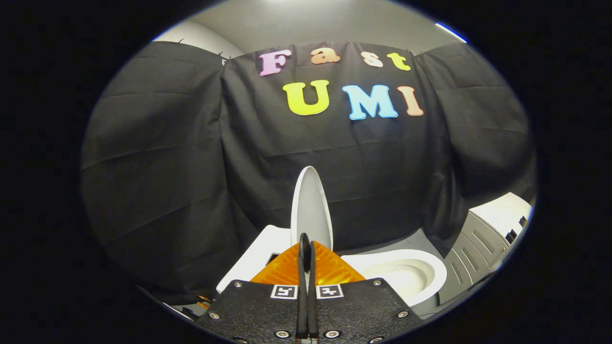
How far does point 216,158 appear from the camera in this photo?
89.3 centimetres

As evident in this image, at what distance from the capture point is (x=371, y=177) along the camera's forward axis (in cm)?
97.4

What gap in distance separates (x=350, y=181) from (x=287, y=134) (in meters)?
0.540

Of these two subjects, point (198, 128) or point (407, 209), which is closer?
point (198, 128)

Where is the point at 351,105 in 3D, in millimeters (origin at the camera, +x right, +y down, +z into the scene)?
(269, -558, 916)

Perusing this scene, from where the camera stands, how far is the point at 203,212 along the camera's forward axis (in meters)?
0.725

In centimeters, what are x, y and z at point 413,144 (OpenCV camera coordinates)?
(72.9, -27.9, 92.0)

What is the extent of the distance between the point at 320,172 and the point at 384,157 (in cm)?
44.2

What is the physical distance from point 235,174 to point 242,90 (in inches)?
28.63

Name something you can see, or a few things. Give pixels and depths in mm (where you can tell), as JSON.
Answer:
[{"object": "tank", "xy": [258, 255], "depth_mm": 343}, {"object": "bowl", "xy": [406, 274]}, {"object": "lid", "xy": [311, 210]}]

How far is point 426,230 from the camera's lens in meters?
1.019

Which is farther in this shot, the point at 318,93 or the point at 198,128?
the point at 318,93

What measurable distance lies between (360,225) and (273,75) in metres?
1.420

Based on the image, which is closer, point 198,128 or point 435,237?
point 198,128

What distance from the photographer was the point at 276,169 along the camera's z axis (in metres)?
1.013

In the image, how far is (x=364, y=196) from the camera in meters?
0.996

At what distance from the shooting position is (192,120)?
68.1 cm

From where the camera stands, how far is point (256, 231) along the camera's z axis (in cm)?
113.9
